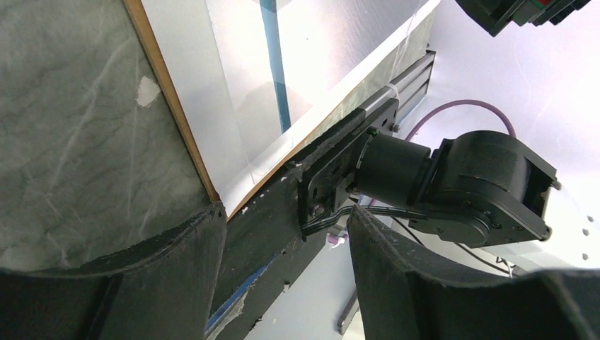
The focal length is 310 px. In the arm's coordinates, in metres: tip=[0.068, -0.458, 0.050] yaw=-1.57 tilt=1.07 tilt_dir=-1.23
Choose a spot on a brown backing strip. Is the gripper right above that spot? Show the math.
Brown backing strip: at (157, 64)
Going straight down, the gripper lands at: (238, 188)
Error right in the picture ≈ -0.029 m
Error up in the picture ≈ 0.070 m
Picture right, in the arm's axes = (cos(yaw), sin(yaw)) = (cos(-1.57), sin(-1.57)) = (0.001, -1.000)
Picture up, in the arm's axes = (-sin(yaw), cos(yaw)) = (1.000, 0.001)
Move = error right * picture right + error up * picture up = -0.029 * (0.001, -1.000) + 0.070 * (1.000, 0.001) = (0.070, 0.029) m
Goal = tip + move = (0.068, -0.458) + (0.070, 0.029) = (0.138, -0.429) m
Distance to move = sqrt(0.070^2 + 0.029^2) = 0.076 m
Lined up (within 0.02 m)? 0.076 >= 0.02, so no
